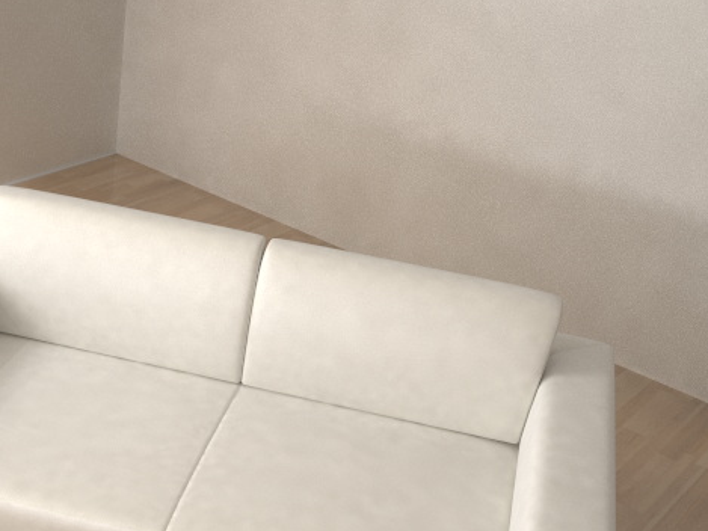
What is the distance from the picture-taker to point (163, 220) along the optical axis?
328cm

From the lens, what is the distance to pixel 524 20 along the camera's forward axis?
4327 millimetres

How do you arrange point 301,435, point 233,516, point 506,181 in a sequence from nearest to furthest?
1. point 233,516
2. point 301,435
3. point 506,181

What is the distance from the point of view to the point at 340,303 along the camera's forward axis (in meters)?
3.20

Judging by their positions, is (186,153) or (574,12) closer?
(574,12)

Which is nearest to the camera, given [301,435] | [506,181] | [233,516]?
[233,516]

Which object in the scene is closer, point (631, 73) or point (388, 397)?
point (388, 397)

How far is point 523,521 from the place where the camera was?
8.91 feet

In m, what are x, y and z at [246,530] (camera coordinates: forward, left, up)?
(2.80, 0.22, -0.54)

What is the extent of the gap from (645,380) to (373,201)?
1.17 m

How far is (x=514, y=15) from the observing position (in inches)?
171

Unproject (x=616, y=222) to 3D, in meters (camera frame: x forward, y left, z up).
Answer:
(4.35, -0.85, 0.14)

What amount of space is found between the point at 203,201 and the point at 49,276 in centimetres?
202

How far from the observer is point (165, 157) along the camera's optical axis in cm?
547

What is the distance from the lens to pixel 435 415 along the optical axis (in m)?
3.22

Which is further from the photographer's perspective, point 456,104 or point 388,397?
point 456,104

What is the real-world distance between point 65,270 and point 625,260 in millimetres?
1938

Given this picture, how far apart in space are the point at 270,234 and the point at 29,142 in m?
1.04

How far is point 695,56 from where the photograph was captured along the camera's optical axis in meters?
4.03

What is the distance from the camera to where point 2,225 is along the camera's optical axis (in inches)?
130

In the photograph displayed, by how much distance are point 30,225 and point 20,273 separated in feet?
0.41

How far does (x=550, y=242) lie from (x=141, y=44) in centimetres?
195

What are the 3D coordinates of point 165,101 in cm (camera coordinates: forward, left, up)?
(538, 78, 67)
